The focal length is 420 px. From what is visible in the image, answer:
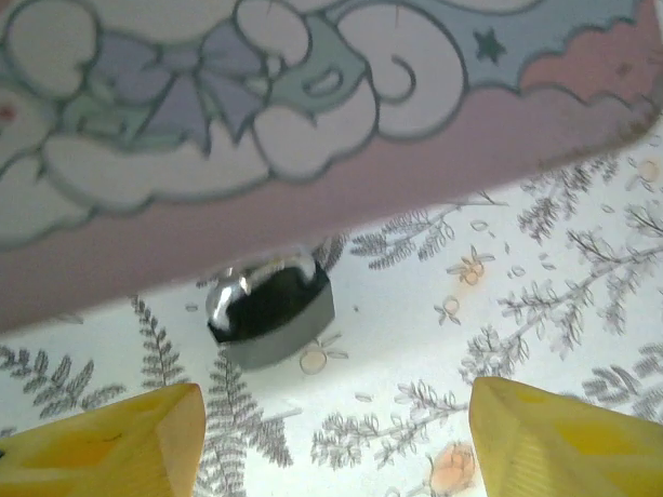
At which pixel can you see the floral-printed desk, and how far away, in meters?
[542, 312], 0.159 meters

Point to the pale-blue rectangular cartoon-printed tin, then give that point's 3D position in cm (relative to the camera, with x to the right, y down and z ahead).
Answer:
(303, 119), at (-0.4, -1.8, 5.9)

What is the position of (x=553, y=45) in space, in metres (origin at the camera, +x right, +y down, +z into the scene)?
(0.037, -0.034, 0.070)

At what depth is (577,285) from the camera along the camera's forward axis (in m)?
0.164

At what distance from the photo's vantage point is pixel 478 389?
3.34 inches

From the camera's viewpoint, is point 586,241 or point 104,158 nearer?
point 104,158

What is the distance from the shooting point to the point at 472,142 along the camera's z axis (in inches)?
2.59

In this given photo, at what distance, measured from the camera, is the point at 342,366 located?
136 mm

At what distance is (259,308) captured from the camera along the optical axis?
101 mm

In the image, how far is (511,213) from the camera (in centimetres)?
15.6

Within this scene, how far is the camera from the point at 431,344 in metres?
0.146

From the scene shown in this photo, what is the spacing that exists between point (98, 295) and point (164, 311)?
73 millimetres

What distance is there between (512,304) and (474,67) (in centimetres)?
11.1

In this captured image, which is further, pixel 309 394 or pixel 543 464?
pixel 309 394

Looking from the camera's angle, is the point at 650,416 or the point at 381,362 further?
the point at 650,416

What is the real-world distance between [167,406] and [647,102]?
103 millimetres

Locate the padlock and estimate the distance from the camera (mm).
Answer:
(269, 312), 102 mm

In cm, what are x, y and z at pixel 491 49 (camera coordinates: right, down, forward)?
(2.6, -3.2, 6.7)

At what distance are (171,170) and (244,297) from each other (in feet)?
0.165

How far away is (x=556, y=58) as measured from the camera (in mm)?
70
